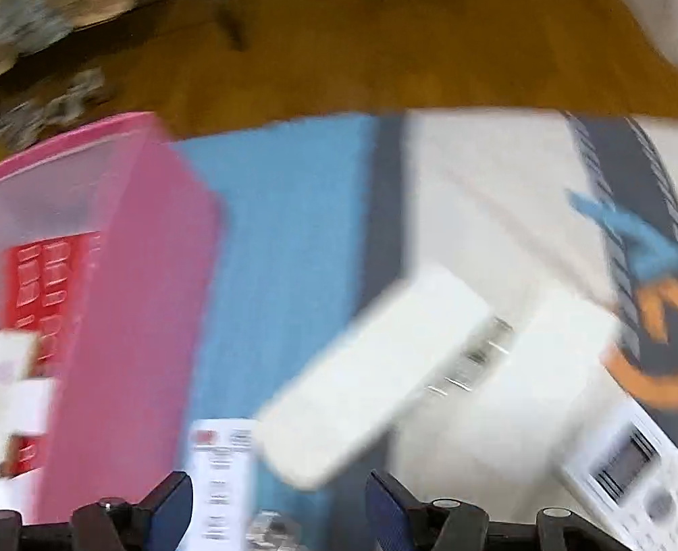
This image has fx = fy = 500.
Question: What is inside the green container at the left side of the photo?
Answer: The container at the left is pink, not green, and it holds red and white items.

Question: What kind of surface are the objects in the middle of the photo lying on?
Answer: They are lying on a fabric with blue, dark grey and off-white stripes.

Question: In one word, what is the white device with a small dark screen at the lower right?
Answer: Remote

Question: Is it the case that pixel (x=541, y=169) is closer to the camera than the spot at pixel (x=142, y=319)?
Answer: no

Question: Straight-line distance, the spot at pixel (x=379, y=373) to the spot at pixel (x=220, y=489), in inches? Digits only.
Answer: 4.3

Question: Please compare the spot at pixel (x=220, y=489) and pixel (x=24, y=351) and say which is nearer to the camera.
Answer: spot at pixel (x=220, y=489)

